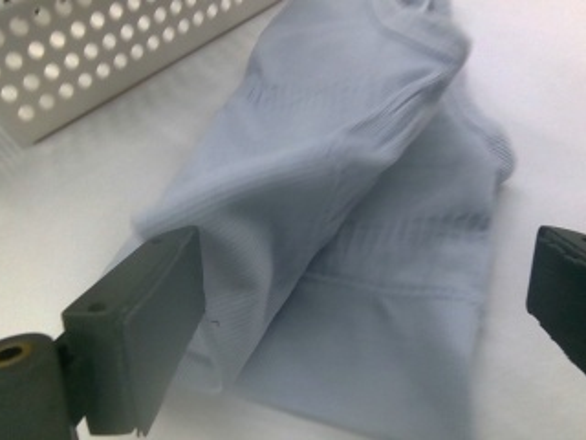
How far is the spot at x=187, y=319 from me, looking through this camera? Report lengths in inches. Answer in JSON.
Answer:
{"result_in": 3.5}
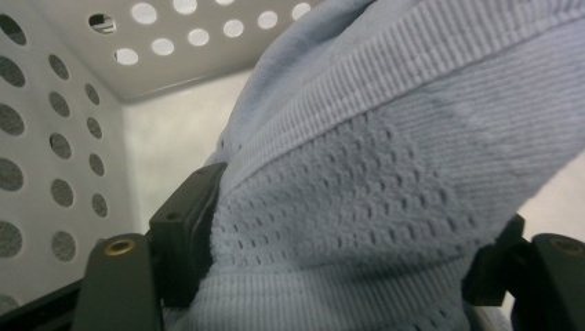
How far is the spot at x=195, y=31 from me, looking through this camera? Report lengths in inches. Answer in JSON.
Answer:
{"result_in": 4.5}
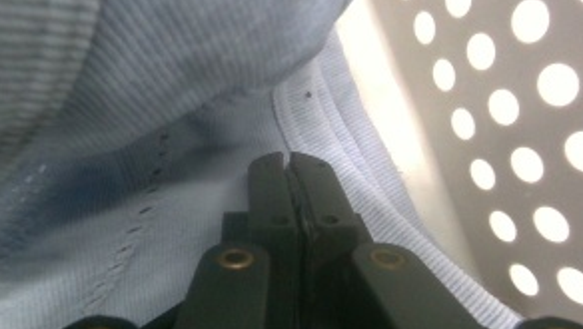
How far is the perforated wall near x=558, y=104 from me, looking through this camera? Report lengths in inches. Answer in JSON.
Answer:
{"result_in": 3.9}
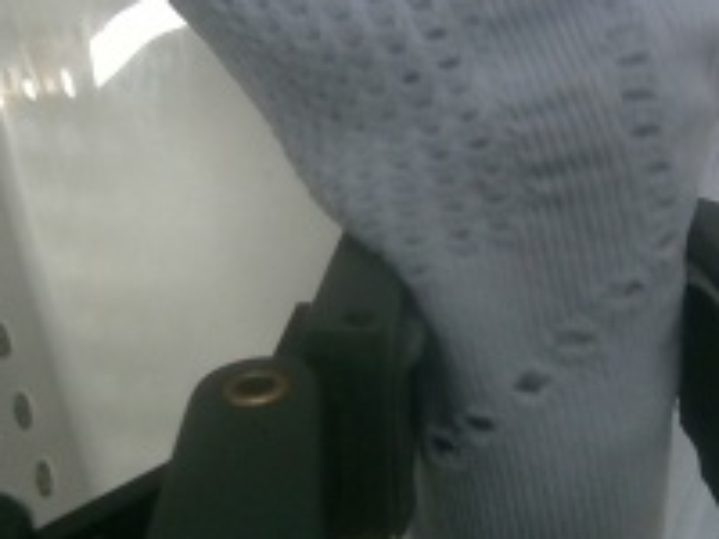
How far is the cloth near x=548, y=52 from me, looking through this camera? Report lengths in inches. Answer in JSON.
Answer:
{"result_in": 3.0}
